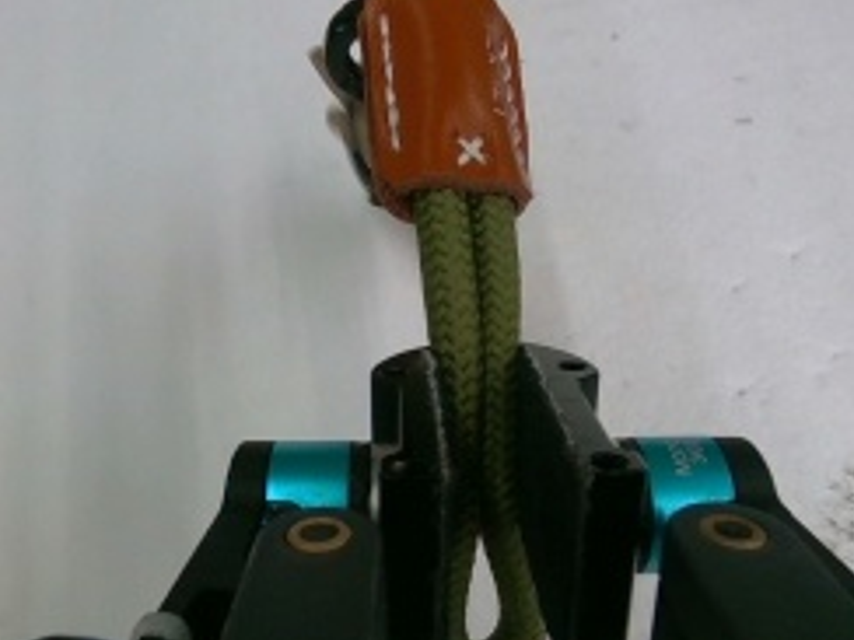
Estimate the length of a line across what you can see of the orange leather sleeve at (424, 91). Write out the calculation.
True size ≈ 1.9 cm
Edge pixels: (365, 96), (519, 84)
Apparent size = √((519 - 365)² + (96 - 84)²) = 154 px
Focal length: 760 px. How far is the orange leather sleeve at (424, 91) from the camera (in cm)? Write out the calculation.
Distance from the camera = focal length × true size / apparent size = 760 × 1.9 / 154 = 9.4 cm
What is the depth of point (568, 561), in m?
0.077
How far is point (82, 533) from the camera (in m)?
0.170
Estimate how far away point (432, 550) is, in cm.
7.7
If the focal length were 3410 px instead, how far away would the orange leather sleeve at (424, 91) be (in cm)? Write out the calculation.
Distance from the camera = focal length × true size / apparent size = 3410 × 1.9 / 154 = 42.1 cm
